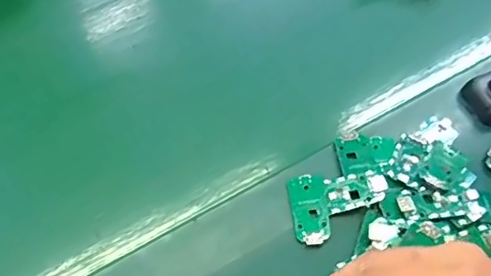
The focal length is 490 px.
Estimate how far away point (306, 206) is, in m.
0.433
